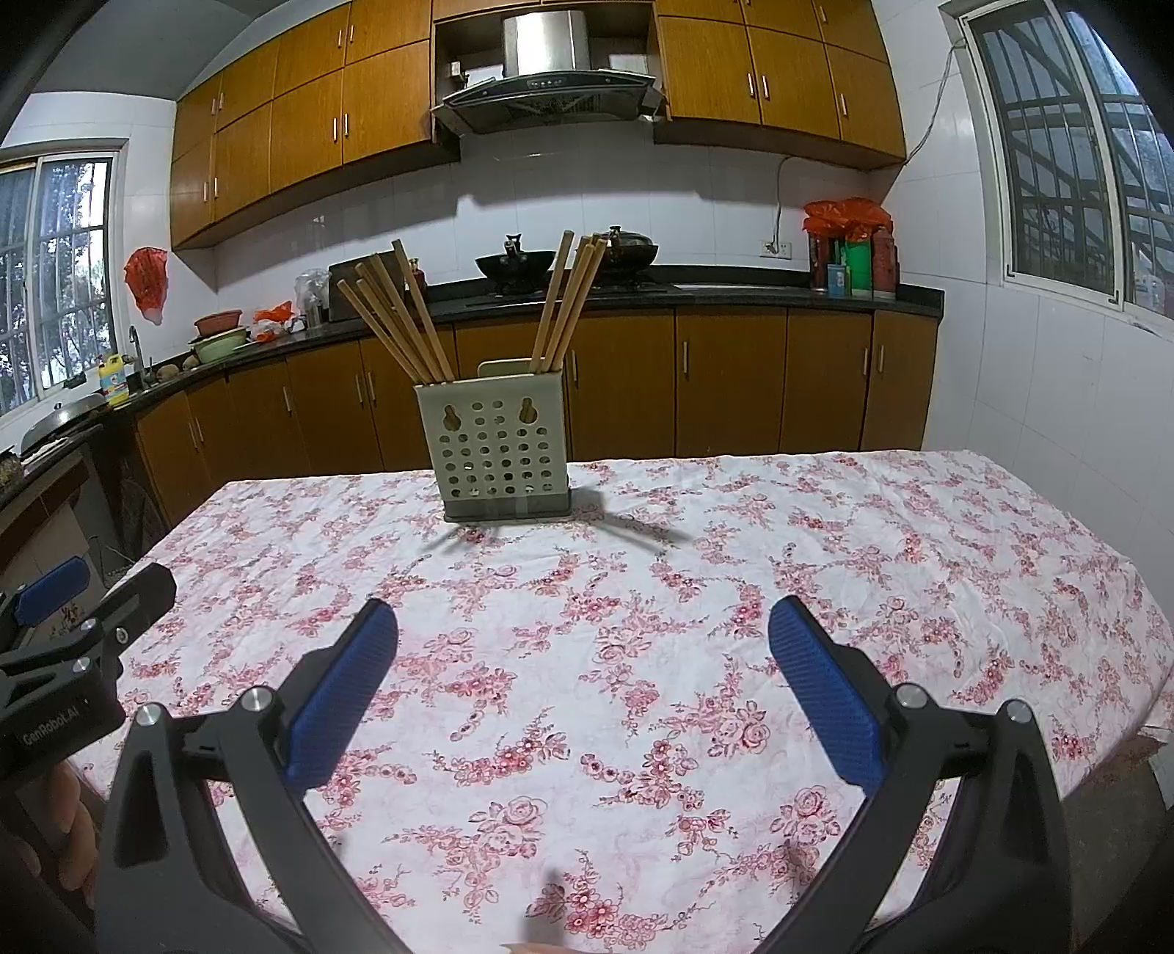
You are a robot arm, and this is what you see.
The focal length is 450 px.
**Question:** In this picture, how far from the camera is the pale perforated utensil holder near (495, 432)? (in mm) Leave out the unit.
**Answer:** 405

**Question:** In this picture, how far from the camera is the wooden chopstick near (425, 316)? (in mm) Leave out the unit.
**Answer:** 343

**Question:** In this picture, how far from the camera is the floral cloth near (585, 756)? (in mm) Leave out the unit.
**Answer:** 212

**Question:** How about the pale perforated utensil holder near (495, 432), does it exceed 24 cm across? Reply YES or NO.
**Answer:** NO

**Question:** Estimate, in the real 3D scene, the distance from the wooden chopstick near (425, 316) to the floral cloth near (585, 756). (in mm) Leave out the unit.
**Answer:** 342

